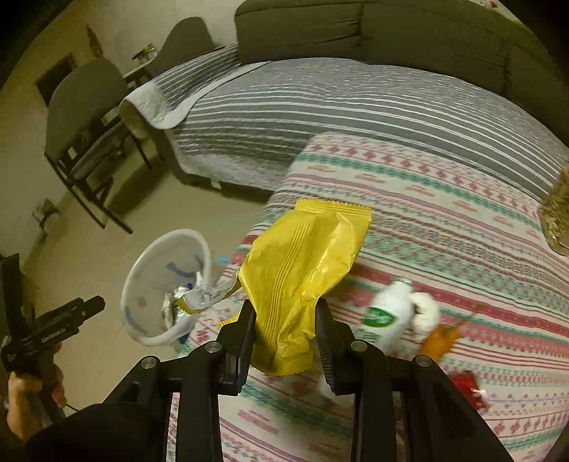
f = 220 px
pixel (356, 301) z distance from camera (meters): 0.193
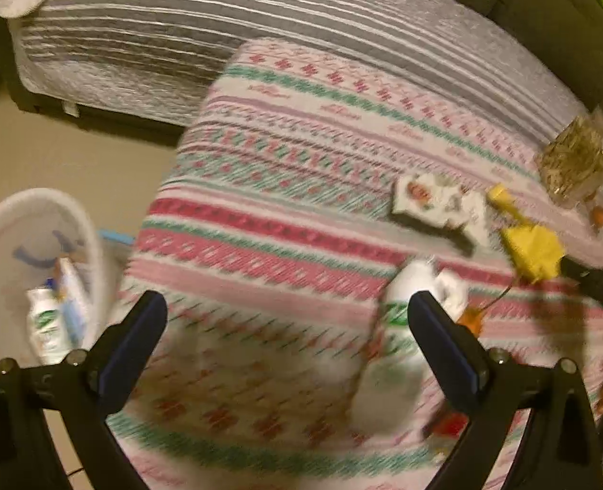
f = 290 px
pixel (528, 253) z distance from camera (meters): 0.227
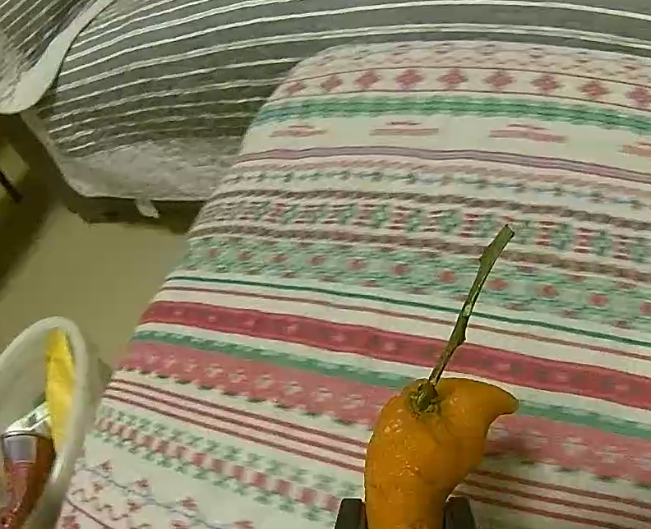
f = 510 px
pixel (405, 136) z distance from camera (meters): 0.282
